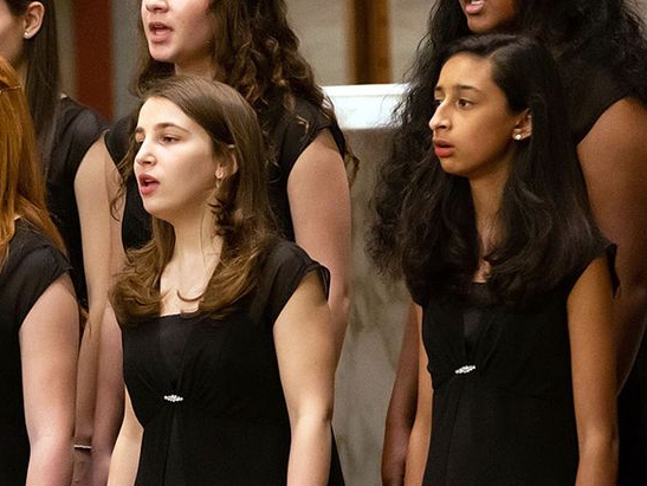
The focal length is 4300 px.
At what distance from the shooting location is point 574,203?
7559 mm

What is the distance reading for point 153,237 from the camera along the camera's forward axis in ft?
26.9

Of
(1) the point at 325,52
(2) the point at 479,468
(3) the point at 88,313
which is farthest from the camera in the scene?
(1) the point at 325,52

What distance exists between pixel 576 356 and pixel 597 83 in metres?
0.84

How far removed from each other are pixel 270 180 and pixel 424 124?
0.34m

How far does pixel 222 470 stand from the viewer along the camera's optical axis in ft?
25.6

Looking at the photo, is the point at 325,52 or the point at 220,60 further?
the point at 325,52

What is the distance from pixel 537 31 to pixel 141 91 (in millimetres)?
970

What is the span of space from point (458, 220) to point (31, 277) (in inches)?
37.4

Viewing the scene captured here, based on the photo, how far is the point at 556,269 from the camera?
7.38 metres

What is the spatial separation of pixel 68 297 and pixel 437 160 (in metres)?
0.83

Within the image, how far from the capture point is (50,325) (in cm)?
819

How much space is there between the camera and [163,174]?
7.90 metres

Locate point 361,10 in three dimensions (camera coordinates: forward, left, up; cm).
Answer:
(1903, -17, 103)

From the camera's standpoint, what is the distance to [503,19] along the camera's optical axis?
8.27 m

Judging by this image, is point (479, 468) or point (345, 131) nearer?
point (479, 468)

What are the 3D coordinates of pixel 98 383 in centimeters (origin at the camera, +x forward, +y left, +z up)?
(881, 46, -29)

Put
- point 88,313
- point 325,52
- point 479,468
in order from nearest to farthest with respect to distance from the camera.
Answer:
point 479,468, point 88,313, point 325,52

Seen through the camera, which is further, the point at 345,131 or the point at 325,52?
the point at 325,52

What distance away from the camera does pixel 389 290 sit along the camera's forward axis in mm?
10172

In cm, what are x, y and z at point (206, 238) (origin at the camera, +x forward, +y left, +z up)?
(797, 22, 1)

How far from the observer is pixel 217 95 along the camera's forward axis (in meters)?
8.01

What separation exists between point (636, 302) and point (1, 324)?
48.0 inches
